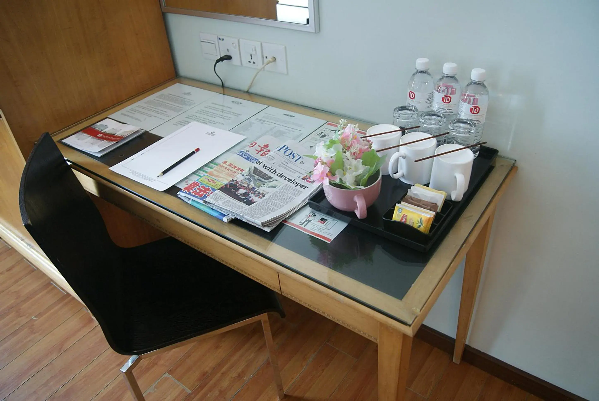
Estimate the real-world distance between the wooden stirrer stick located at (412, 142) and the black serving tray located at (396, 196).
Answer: Around 11 centimetres.
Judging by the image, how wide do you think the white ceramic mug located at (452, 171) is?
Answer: Around 7 centimetres.
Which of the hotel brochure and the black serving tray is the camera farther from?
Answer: The hotel brochure.
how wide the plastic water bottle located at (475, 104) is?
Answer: Around 5 centimetres.
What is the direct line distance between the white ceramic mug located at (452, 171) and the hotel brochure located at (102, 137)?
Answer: Around 82 centimetres.
